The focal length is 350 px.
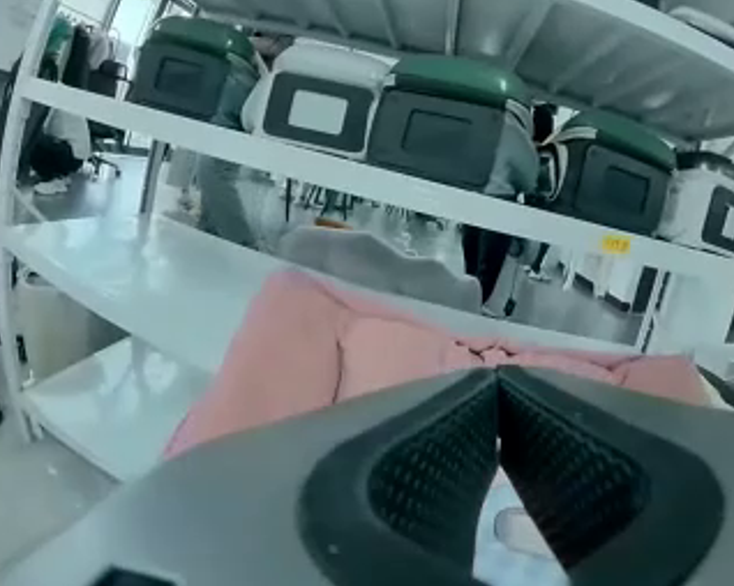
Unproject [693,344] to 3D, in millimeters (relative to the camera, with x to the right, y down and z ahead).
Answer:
(1074, 265, 891)

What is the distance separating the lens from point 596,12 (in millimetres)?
358

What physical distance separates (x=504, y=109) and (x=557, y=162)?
170 mm

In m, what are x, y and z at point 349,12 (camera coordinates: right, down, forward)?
(-0.101, -0.747, 0.781)

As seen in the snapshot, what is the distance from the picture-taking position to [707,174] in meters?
0.499

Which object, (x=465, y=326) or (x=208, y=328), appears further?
(x=465, y=326)

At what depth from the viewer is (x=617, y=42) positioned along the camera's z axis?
1.472 ft

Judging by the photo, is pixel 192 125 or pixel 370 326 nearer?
pixel 370 326

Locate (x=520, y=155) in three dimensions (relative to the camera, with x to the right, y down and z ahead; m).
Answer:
(0.261, -0.235, 0.532)

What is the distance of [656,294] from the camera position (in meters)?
0.998

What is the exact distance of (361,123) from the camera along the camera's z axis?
2.238 ft

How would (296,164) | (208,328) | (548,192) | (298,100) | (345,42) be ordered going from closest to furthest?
1. (296,164)
2. (548,192)
3. (298,100)
4. (208,328)
5. (345,42)

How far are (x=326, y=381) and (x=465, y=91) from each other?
0.496m

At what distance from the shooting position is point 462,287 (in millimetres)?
1276

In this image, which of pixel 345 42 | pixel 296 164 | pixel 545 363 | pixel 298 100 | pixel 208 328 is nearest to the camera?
pixel 545 363

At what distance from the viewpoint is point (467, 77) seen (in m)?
0.504

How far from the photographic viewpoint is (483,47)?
0.736 meters

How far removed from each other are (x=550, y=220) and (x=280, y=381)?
1.421 ft

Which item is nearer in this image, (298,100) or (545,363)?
(545,363)

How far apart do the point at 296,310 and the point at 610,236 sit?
0.482m

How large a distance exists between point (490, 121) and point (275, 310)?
17.26 inches

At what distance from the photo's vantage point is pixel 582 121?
526 mm

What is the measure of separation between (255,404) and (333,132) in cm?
53.6
